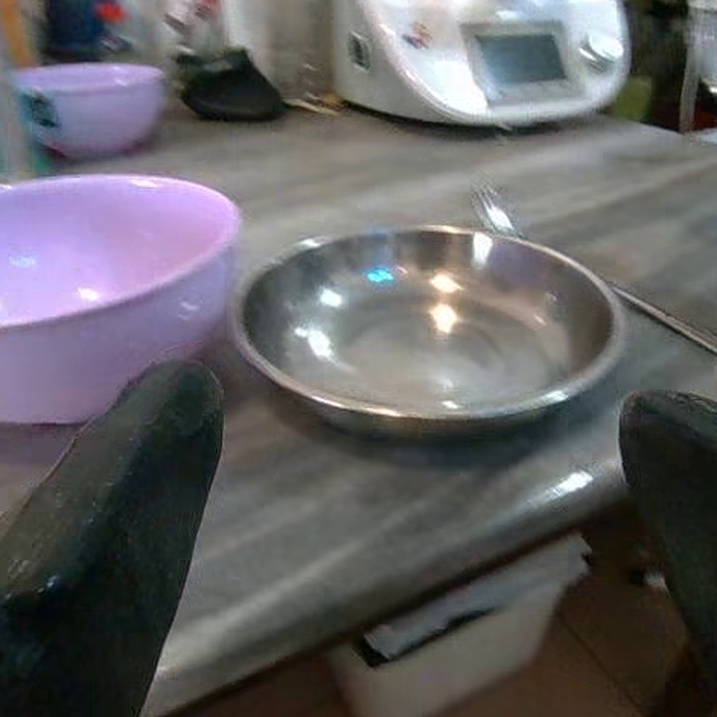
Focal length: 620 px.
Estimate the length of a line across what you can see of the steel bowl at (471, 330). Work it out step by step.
Real size ≈ 15.0 cm
Opposite edges: (232, 330), (624, 330)
Apparent size = 624 − 232 = 392 px
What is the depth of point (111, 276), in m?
0.272
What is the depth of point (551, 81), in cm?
59.2
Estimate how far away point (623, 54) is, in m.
0.625
